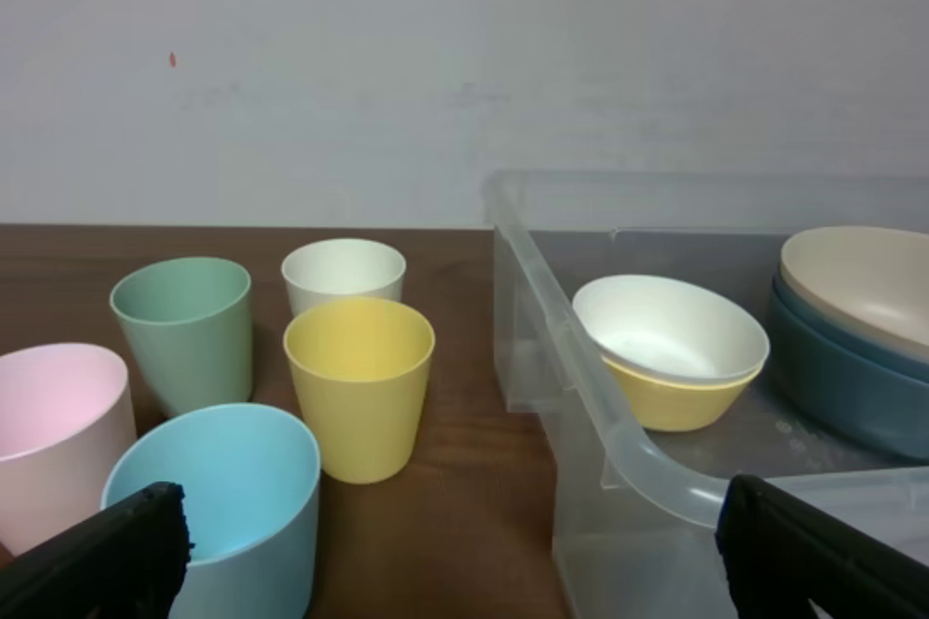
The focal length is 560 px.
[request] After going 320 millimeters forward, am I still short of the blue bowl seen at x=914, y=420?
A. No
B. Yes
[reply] A. No
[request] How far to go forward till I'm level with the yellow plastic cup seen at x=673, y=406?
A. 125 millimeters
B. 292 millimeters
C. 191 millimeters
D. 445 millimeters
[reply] C. 191 millimeters
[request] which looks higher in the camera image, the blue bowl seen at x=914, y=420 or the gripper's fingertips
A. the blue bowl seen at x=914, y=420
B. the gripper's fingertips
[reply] A. the blue bowl seen at x=914, y=420
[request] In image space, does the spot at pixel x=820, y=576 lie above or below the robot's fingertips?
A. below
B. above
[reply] A. below
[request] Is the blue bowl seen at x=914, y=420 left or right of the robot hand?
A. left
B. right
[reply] B. right
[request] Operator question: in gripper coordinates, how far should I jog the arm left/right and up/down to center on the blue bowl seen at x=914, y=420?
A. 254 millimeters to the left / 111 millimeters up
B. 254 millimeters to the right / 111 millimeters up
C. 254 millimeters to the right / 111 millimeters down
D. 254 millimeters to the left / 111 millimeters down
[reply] C. 254 millimeters to the right / 111 millimeters down
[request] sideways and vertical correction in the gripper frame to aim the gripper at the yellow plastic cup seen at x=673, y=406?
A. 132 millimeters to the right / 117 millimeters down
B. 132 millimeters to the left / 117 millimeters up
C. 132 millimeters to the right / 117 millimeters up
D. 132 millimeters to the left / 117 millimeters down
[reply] A. 132 millimeters to the right / 117 millimeters down
